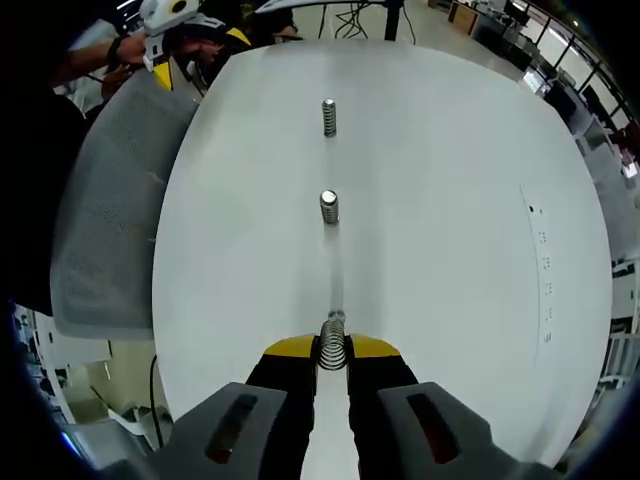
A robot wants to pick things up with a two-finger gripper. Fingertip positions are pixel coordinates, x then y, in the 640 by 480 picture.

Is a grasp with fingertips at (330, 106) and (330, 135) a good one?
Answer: Yes

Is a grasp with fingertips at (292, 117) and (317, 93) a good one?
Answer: No

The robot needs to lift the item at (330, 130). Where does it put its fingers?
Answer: [[308, 113], [350, 127]]

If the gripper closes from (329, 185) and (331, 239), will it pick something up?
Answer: Yes

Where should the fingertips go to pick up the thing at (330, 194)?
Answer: [[311, 212], [347, 209]]

